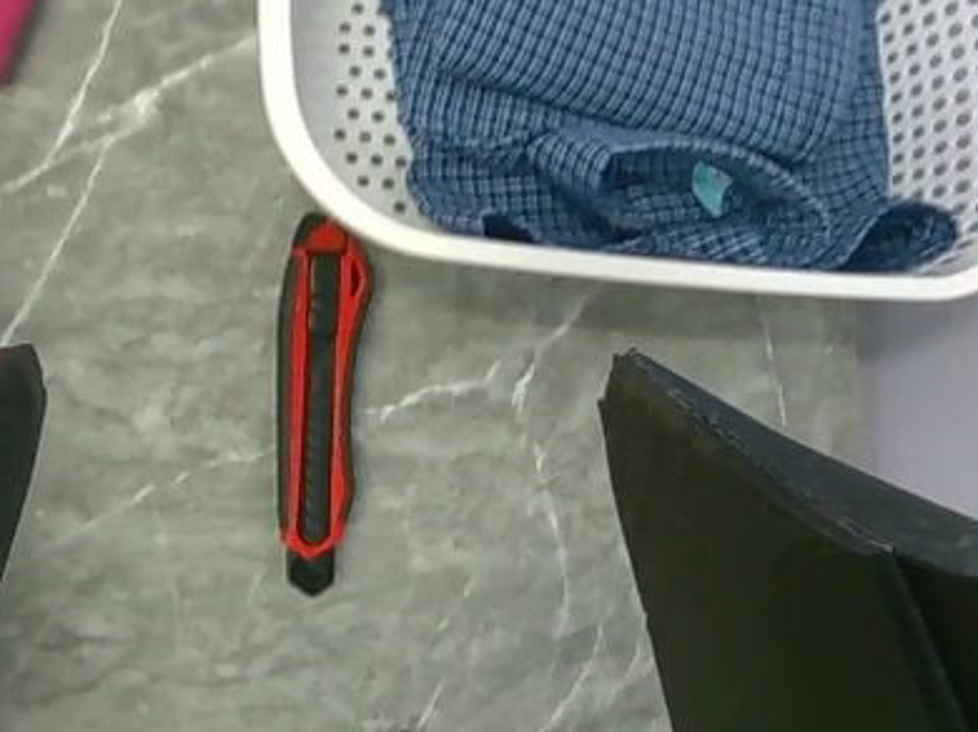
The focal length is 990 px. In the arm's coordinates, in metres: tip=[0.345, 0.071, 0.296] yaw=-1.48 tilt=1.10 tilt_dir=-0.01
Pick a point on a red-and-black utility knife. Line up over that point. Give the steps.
Red-and-black utility knife: at (314, 402)
Spot straight below the gripper: (217, 434)
Error right in the picture ≈ 0.040 m
Error up in the picture ≈ 0.013 m
Picture right, in the arm's axes = (cos(yaw), sin(yaw)) = (cos(-1.48), sin(-1.48)) = (0.091, -0.996)
Picture up, in the arm's axes = (-sin(yaw), cos(yaw)) = (0.996, 0.091)
Move = error right * picture right + error up * picture up = 0.040 * (0.091, -0.996) + 0.013 * (0.996, 0.091) = (0.017, -0.039) m
Goal = tip + move = (0.345, 0.071) + (0.017, -0.039) = (0.362, 0.032) m
Distance to move = sqrt(0.017^2 + (-0.039)^2) = 0.043 m
Already lined up (within 0.02 m)? 0.043 >= 0.02, so no
